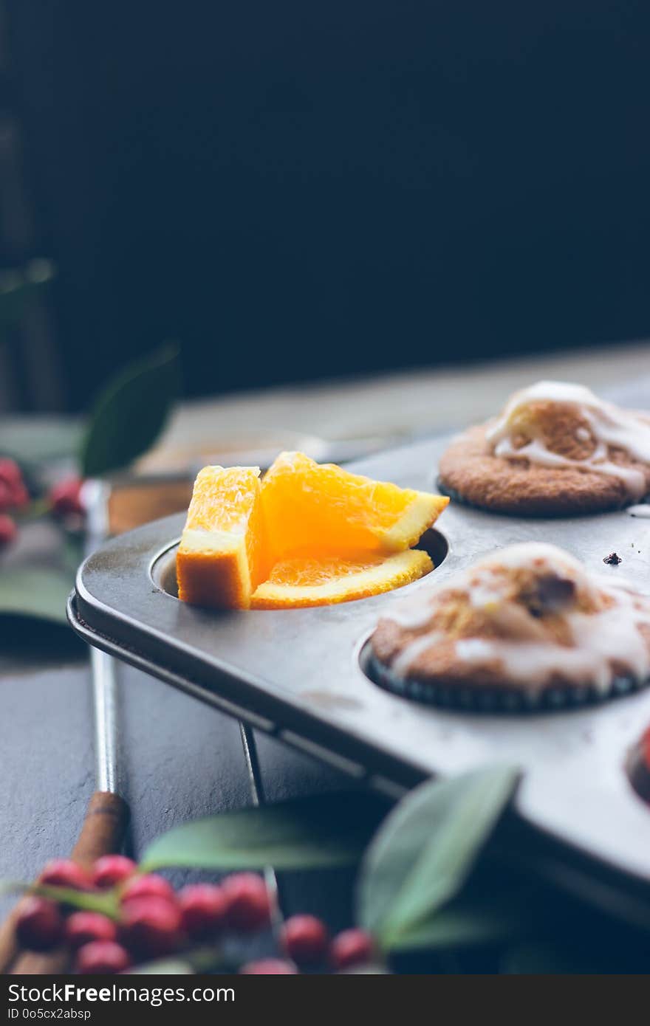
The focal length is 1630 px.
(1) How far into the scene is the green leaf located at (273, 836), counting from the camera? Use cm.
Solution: 36 centimeters
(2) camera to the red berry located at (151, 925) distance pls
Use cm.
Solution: 33 centimeters
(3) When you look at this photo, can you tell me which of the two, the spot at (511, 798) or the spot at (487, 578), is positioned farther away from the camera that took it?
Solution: the spot at (487, 578)
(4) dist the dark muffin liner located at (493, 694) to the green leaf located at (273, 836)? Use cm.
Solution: 6 centimeters
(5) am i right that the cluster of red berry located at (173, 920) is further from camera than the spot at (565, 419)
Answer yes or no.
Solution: no
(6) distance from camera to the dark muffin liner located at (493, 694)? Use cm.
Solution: 36 centimeters
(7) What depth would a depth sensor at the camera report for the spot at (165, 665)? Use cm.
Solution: 40 centimeters
